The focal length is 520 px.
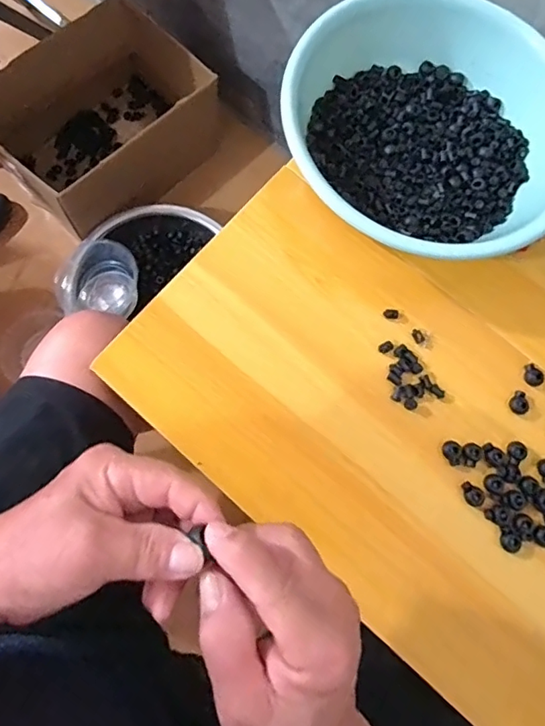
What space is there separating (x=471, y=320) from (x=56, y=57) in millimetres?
907

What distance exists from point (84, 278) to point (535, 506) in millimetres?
785

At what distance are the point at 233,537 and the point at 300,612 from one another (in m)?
0.045

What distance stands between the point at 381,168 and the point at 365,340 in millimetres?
192

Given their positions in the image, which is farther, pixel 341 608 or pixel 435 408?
pixel 435 408

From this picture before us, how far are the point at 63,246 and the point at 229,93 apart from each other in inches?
18.44

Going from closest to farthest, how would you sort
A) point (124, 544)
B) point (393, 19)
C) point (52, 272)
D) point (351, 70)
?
point (124, 544), point (393, 19), point (351, 70), point (52, 272)

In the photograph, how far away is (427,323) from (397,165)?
0.581ft

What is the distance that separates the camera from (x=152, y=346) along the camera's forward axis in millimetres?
511

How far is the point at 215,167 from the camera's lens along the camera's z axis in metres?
1.097

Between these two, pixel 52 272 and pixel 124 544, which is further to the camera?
pixel 52 272

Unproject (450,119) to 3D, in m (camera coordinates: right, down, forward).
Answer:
(0.204, -0.281, 0.566)

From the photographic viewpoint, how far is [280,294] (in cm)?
53.8

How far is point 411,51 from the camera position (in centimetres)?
55.3

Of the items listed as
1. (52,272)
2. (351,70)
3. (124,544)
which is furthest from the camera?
(52,272)

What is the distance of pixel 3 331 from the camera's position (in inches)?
41.03

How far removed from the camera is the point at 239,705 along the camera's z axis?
0.909ft

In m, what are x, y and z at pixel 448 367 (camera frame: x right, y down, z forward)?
(0.177, -0.001, 0.540)

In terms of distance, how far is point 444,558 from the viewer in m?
0.522

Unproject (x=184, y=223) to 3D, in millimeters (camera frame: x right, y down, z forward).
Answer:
(-179, -289, 1031)

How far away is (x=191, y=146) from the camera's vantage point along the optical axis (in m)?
1.043

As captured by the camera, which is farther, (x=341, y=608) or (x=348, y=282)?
(x=348, y=282)

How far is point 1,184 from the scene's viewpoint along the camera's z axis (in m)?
1.006
